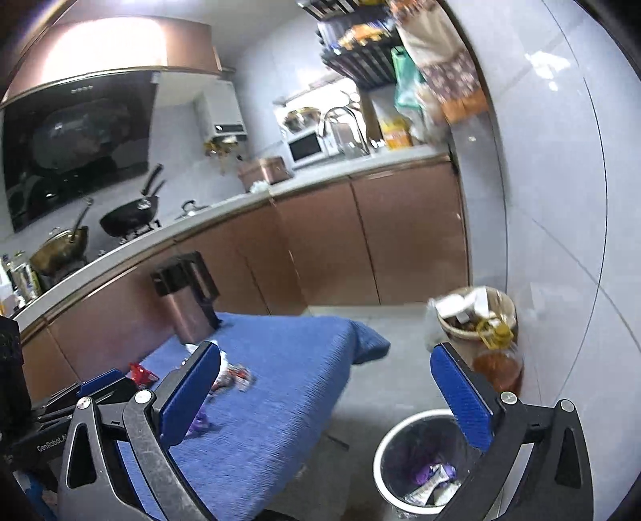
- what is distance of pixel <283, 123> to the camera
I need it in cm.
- 154.8 cm.
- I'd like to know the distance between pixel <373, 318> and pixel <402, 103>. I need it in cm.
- 103.3 cm.
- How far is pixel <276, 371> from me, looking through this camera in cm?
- 43.8 cm.
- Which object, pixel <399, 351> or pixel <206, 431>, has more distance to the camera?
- Pixel <399, 351>.
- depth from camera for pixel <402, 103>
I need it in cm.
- 62.8 cm.
